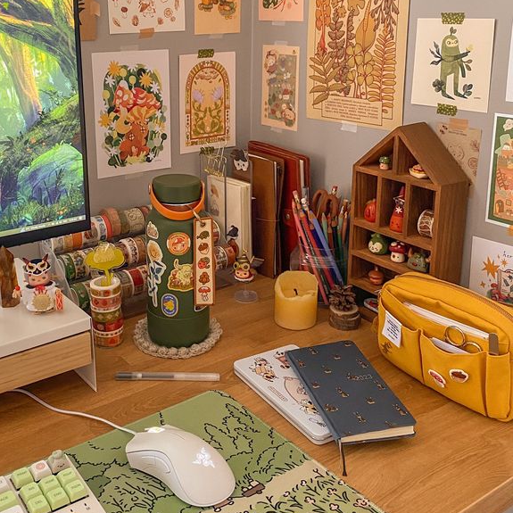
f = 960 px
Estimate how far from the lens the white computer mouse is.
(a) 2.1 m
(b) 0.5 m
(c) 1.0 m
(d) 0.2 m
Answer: c
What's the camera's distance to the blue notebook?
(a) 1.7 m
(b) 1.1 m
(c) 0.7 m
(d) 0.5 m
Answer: b
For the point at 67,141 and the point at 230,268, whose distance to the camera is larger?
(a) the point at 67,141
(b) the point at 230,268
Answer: b
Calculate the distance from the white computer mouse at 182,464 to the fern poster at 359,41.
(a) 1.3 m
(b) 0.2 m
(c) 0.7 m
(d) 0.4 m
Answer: c
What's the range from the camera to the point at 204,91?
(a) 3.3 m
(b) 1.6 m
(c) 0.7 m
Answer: b
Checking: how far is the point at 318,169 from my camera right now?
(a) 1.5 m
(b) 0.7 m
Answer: a
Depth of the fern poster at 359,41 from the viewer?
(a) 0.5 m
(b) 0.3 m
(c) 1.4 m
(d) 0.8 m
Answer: c
